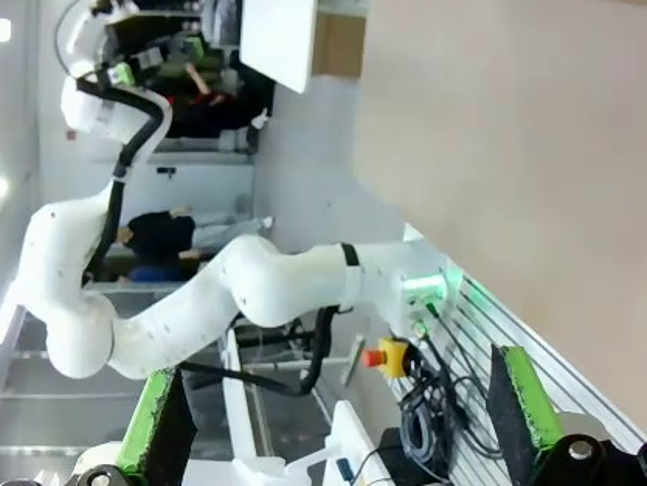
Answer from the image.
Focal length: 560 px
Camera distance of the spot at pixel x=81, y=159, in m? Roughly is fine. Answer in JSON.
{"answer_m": 5.0}
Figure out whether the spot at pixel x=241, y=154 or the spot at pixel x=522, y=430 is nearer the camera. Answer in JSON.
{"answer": "spot at pixel x=522, y=430"}
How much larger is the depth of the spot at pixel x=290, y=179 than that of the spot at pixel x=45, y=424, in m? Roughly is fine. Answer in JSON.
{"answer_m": 1.0}
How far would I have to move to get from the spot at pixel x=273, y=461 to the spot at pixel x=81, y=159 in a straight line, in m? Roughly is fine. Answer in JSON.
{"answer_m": 4.4}
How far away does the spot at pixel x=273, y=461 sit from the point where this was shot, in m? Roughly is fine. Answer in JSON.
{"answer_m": 1.3}
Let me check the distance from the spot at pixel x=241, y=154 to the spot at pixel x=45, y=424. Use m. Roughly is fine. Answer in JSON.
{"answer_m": 3.3}
